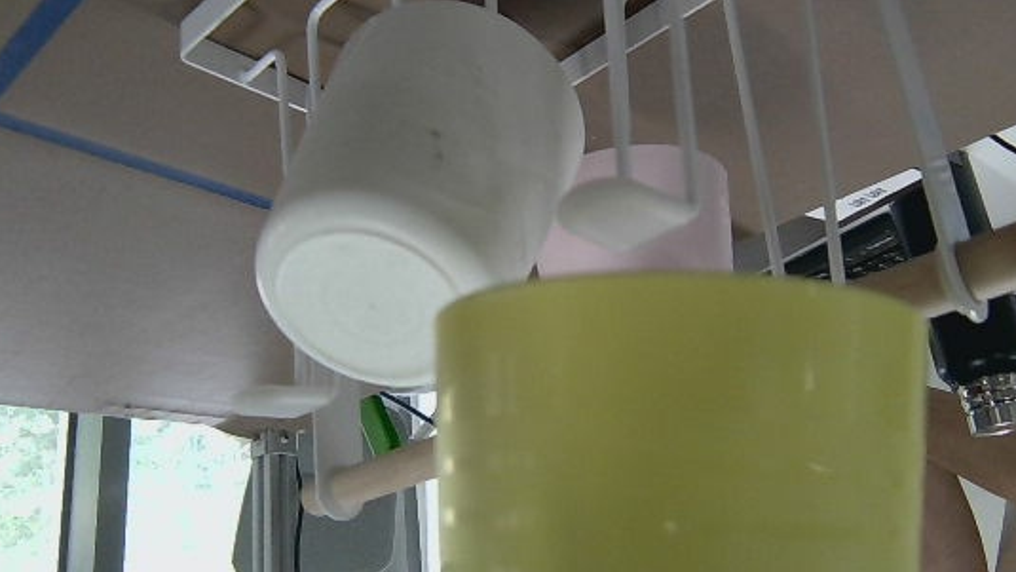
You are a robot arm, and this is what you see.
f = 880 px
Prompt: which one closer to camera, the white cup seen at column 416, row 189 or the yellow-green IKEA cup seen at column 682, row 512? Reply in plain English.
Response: Of the white cup seen at column 416, row 189 and the yellow-green IKEA cup seen at column 682, row 512, the camera is closer to the yellow-green IKEA cup.

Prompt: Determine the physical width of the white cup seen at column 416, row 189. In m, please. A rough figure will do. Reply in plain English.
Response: From the image, the width of the white cup seen at column 416, row 189 is estimated at 0.06 meters.

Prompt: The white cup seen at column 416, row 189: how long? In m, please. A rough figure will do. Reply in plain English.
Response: The longest side of the white cup seen at column 416, row 189 is approximately 0.10 meters.

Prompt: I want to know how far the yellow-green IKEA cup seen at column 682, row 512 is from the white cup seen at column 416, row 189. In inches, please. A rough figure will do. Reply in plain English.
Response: The direct distance between the yellow-green IKEA cup seen at column 682, row 512 and the white cup seen at column 416, row 189 works out to 4 inches.

